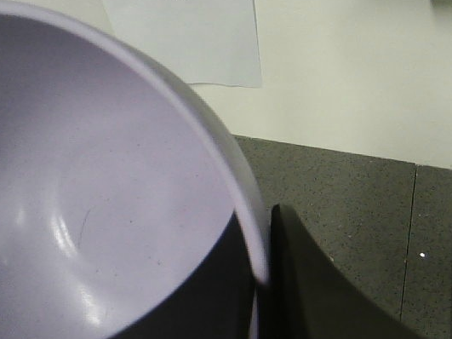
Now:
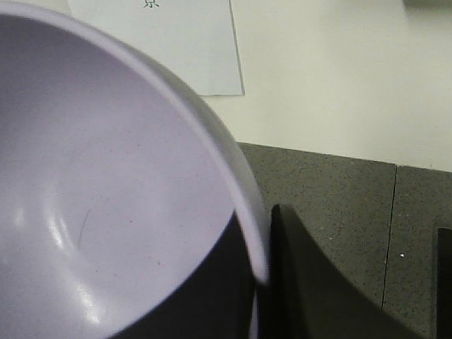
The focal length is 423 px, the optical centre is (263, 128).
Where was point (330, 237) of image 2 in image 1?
[349, 235]
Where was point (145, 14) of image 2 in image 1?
[171, 5]
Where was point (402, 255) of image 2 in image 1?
[422, 254]
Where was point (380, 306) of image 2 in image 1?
[399, 305]
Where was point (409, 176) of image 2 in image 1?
[429, 176]
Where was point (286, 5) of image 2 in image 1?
[311, 1]
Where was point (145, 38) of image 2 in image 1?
[169, 32]
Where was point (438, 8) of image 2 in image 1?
out of view
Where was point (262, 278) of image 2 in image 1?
on the gripper
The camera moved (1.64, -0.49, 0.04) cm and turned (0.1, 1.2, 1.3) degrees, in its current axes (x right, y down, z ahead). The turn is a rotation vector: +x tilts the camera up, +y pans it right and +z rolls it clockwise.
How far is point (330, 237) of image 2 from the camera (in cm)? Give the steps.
In image 1: (349, 235)
Lens distortion: small
With the camera's turn undone = (349, 235) rotated by (-0.1, -1.2, -1.3) degrees = (342, 233)
Shift in x = 342 - 330 = 12 px
Pixels from centre = 342 - 263 = 79 px
Depth = (focal length * move right - pixels from centre * move ahead) / shift = (423 * 1.64 - 79 * 0.04) / 12 = (693.72 - 3.16) / 12 = 690.56 / 12 = 57.5 cm
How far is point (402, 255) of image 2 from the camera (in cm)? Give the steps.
In image 1: (422, 254)
Lens distortion: small
With the camera's turn undone = (422, 254) rotated by (-0.1, -1.2, -1.3) degrees = (415, 250)
Shift in x = 415 - 402 = 13 px
Pixels from centre = 415 - 263 = 152 px
Depth = (focal length * move right - pixels from centre * move ahead) / shift = (423 * 1.64 - 152 * 0.04) / 13 = (693.72 - 6.08) / 13 = 687.64 / 13 = 52.9 cm
